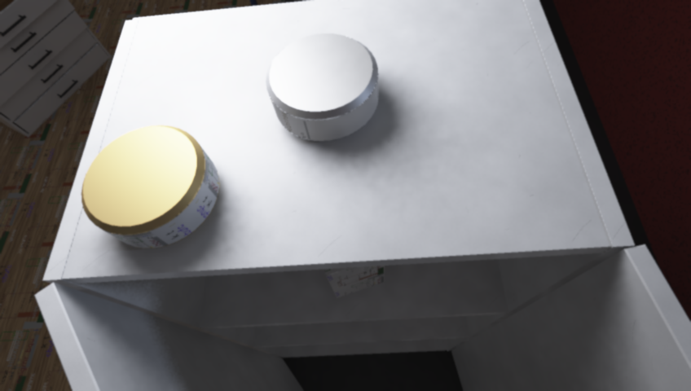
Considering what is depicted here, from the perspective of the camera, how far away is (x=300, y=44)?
11.92 inches

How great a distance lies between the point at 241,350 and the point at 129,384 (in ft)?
1.16

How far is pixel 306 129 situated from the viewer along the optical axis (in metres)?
0.29

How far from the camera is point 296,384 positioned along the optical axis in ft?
2.71

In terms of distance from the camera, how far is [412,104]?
31.1 centimetres

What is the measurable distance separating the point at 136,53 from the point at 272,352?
0.62 m

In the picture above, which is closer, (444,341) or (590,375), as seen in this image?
(590,375)

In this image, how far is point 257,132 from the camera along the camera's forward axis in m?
0.31

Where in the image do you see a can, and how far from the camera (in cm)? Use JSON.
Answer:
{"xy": [323, 86], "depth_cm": 28.1}

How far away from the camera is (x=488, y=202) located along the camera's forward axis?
0.27 meters

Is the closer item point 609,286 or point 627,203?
point 609,286

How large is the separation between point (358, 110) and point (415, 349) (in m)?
0.72

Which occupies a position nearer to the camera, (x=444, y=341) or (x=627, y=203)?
(x=444, y=341)

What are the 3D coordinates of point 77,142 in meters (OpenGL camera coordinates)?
(-1.425, 0.279, -2.069)

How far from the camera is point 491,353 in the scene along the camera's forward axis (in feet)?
1.87

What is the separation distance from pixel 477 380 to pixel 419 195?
55.9 cm

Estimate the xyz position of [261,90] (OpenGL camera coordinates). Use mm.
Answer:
(-71, 89, -331)

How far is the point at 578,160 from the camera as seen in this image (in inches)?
10.90
